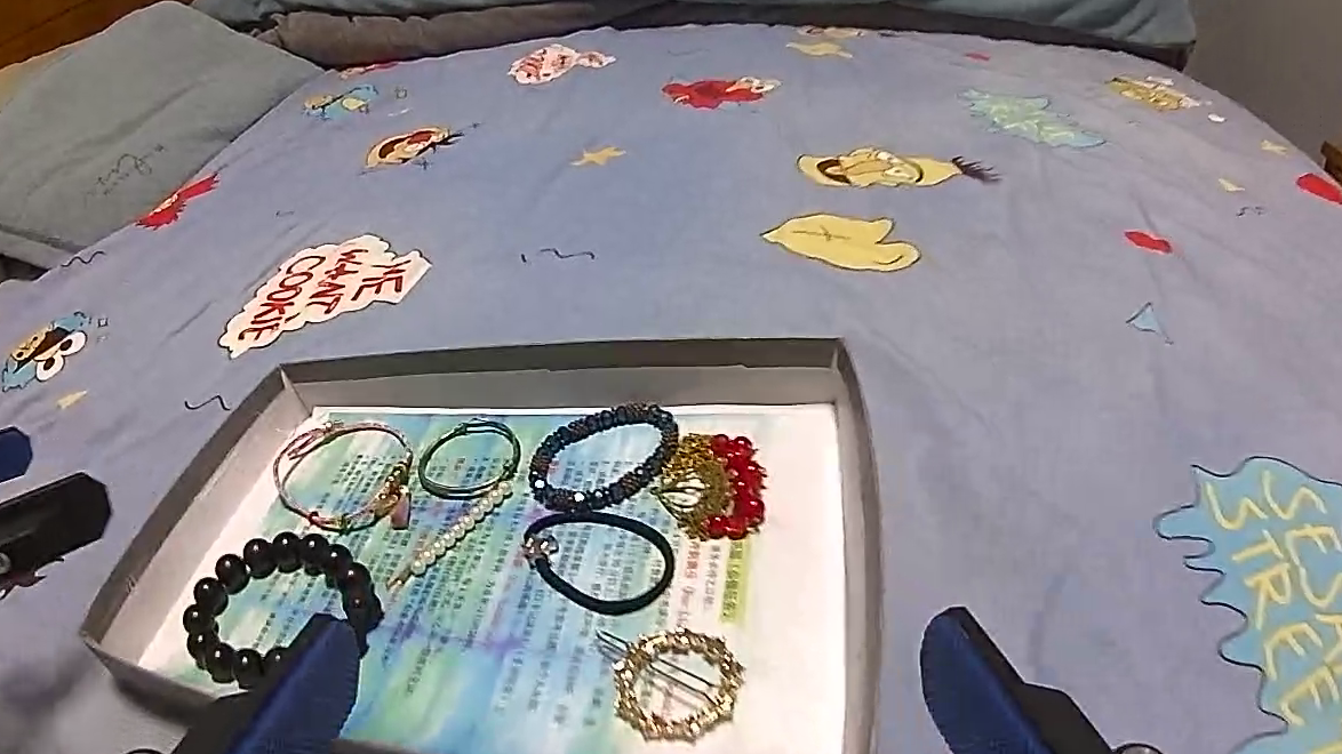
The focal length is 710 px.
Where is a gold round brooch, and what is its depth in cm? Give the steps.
Pixel: (679, 686)
Endpoints: (616, 690), (742, 684)
Apparent size = sqrt((742 - 616)^2 + (690 - 684)^2) = 126 px
Actual size: about 4.0 cm
Distance = focal length * actual size / apparent size = 710 * 4.0 / 126 = 22.5 cm
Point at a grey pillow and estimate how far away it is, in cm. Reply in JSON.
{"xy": [105, 137], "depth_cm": 73.3}
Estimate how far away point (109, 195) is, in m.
0.671
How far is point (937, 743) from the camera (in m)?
0.182
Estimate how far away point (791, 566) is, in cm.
24.1
